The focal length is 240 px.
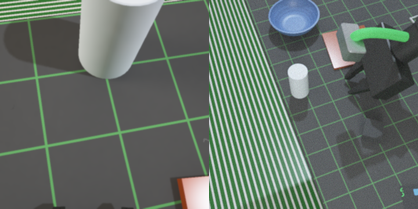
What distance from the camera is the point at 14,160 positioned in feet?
0.374

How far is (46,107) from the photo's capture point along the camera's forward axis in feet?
0.409

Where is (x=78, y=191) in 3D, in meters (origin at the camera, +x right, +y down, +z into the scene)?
(-0.013, 0.042, 0.114)

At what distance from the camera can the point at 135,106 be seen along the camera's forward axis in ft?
0.433

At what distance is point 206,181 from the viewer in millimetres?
119

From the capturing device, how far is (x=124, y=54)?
111 millimetres

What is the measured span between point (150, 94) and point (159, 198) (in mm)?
55

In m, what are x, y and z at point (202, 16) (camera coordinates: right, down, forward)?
(0.064, -0.057, 0.158)

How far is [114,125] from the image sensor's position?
0.127 meters

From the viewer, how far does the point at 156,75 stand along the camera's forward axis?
0.140 m

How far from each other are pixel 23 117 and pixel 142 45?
82mm

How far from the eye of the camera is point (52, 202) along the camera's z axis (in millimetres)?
110

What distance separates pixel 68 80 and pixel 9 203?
0.227 ft

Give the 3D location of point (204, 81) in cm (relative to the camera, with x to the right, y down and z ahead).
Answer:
(5.8, -1.3, 14.3)

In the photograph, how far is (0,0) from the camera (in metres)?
1.161
